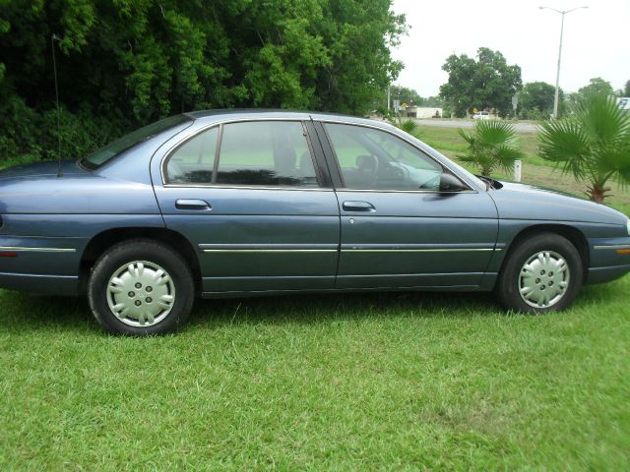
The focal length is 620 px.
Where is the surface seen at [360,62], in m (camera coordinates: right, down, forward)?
(2.12, -8.05, 28.70)

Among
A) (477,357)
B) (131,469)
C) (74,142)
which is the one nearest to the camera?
(131,469)

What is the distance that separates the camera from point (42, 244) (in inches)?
152

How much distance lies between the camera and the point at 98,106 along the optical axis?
21312mm

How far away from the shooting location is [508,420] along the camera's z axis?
124 inches

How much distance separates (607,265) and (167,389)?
3526 millimetres

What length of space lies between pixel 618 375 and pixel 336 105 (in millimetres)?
27323

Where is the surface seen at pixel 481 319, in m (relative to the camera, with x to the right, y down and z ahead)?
(1.25, 0.62, 4.62)

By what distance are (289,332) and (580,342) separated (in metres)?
1.97

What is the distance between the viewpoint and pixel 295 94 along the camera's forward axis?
24.5m

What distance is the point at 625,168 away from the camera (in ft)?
23.1

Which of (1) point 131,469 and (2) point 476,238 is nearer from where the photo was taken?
(1) point 131,469

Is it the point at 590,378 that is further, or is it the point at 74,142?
the point at 74,142

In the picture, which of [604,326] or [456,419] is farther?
[604,326]

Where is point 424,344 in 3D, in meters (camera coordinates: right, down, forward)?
(0.73, 0.73, 4.14)

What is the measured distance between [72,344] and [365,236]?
2.04 m

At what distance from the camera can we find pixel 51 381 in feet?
11.3

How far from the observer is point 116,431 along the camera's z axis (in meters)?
2.97

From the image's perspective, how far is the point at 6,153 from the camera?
17172 mm

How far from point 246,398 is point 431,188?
2.08 meters

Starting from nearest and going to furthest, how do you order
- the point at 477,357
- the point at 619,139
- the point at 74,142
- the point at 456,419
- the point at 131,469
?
1. the point at 131,469
2. the point at 456,419
3. the point at 477,357
4. the point at 619,139
5. the point at 74,142

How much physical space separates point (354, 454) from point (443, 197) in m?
2.21

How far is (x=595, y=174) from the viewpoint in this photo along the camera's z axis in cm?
729
